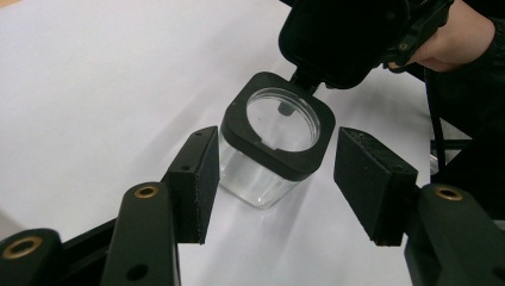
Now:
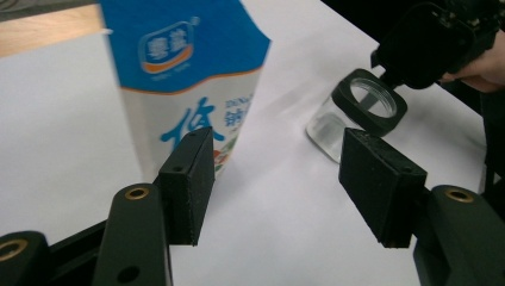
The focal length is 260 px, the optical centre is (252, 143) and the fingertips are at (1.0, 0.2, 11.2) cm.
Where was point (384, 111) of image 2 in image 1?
[305, 130]
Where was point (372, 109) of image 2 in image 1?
[287, 131]
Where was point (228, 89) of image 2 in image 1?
out of view
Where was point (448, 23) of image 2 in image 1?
out of view
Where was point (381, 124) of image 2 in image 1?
[299, 165]
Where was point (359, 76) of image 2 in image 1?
[259, 88]
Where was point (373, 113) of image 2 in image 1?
[284, 149]
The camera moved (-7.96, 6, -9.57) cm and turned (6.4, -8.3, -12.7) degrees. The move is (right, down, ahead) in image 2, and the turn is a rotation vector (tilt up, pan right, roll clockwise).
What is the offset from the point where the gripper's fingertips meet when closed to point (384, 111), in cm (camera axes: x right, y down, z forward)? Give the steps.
Match in image 1: (305, 130)
Lens distortion: small
Corrected for the turn = (305, 130) rotated by (-6.4, 8.3, 12.7) degrees = (344, 176)
Parallax in y = 176 - 111 = 65 px
Pixels from centre = 176 - 143 = 33 px
Depth = (focal length * move down - pixels from centre * move ahead) / parallax = (260 * 6 - 33 * (-9.57)) / 65 = (1560 - (-315.81)) / 65 = 1875.81 / 65 = 28.9 cm
Right of the camera = (x - centre x) * depth / focal length = (384 - 252) * 28.9 / 260 = 14.7 cm
Down from the camera = (y - centre y) * depth / focal length = (111 - 143) * 28.9 / 260 = -3.6 cm
From the fingertips = (right, down, depth) - fingertips = (14.7, -3.6, 28.9) - (1.0, 0.2, 11.2) = (13.7, -3.8, 17.7) cm
Between the fingers? no
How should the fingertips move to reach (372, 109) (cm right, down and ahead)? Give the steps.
Match in image 1: (287, 131)
Lens distortion: small
Corrected for the turn = (287, 131) rotated by (-6.4, 8.3, 12.7) degrees = (325, 173)
Parallax in y = 173 - 109 = 64 px
Pixels from centre = 173 - 143 = 30 px
Depth = (focal length * move down - pixels from centre * move ahead) / parallax = (260 * 6 - 30 * (-9.57)) / 64 = (1560 - (-287.1)) / 64 = 1847.1 / 64 = 28.9 cm
Right of the camera = (x - centre x) * depth / focal length = (372 - 252) * 28.9 / 260 = 13.3 cm
Down from the camera = (y - centre y) * depth / focal length = (109 - 143) * 28.9 / 260 = -3.8 cm
From the fingertips = (right, down, depth) - fingertips = (13.3, -3.8, 28.9) - (1.0, 0.2, 11.2) = (12.3, -4.0, 17.7) cm
Between the fingers? no
